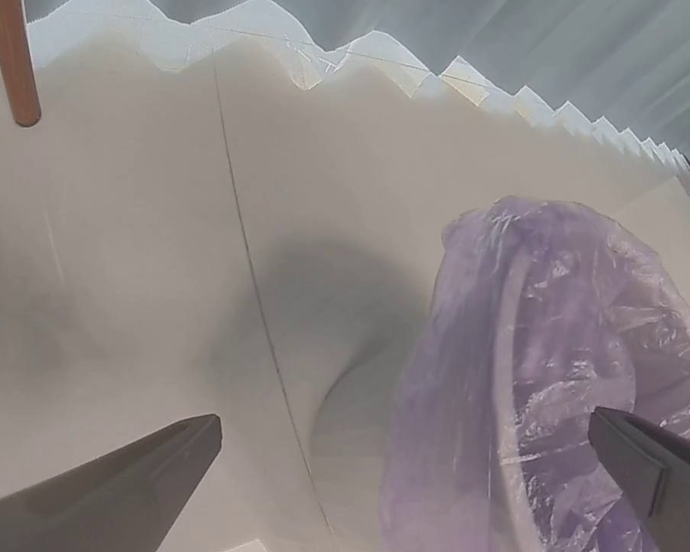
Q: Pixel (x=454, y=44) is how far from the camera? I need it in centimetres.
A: approximately 52.5cm
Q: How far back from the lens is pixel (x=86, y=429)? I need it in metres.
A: approximately 0.247m
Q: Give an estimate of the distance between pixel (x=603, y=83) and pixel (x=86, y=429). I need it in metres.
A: approximately 1.074m
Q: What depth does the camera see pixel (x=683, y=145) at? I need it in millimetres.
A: approximately 1217mm
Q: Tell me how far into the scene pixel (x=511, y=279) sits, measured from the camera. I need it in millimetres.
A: approximately 140mm
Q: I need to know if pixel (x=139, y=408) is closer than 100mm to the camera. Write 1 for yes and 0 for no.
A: 0
